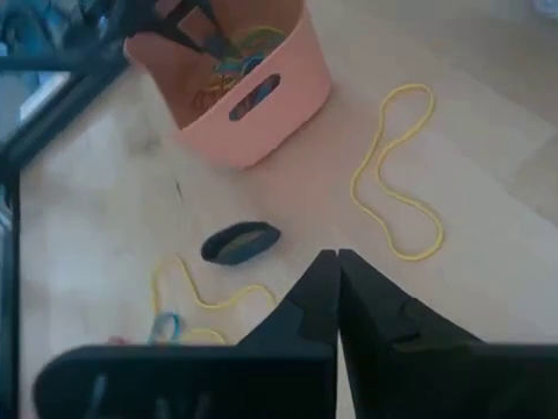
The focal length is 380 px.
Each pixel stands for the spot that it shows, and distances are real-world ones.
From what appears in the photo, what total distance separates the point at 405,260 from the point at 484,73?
5.64 inches

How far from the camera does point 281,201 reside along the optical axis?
297 millimetres

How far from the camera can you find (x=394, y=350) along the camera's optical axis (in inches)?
2.40

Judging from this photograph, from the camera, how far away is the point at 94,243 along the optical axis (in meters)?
0.403

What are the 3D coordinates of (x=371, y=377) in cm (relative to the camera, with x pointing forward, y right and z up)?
(7.4, 1.9, -3.4)

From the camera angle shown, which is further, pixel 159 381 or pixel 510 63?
pixel 510 63

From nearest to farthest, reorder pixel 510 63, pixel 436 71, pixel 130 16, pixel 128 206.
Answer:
pixel 510 63 < pixel 436 71 < pixel 130 16 < pixel 128 206

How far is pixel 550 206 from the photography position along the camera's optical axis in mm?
197

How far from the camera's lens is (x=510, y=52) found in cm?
24.9

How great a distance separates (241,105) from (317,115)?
2.98 inches

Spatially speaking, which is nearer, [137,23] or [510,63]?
[510,63]

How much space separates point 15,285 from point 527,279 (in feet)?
1.655

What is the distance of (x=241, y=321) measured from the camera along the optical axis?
269mm

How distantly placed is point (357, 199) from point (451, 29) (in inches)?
6.11

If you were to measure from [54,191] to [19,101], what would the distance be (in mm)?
214

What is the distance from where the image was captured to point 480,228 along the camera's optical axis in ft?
0.692

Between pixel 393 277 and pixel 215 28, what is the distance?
31.4cm

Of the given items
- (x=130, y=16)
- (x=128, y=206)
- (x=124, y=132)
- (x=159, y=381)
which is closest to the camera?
(x=159, y=381)

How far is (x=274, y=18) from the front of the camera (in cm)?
37.4

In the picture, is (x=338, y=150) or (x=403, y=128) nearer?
(x=403, y=128)

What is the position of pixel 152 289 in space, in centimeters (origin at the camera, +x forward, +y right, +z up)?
(32.9, -10.7, -6.8)

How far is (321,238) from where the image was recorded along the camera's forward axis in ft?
0.866

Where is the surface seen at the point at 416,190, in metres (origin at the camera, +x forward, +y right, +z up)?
(0.242, 0.090, 0.013)
